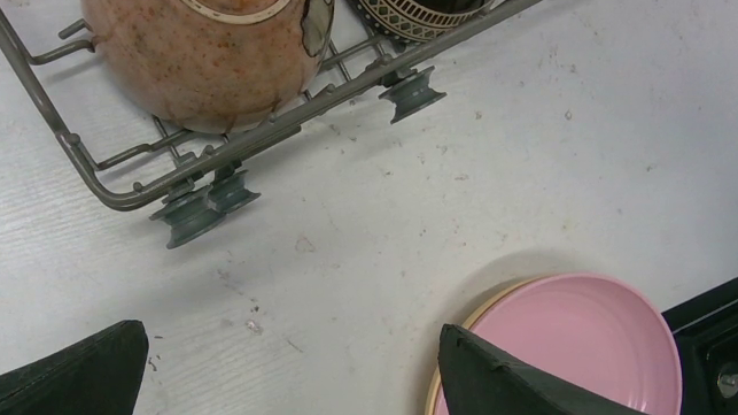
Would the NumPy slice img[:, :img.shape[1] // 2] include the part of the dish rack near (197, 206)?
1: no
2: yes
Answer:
2
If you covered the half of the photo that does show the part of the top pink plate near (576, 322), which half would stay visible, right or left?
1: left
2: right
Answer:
1
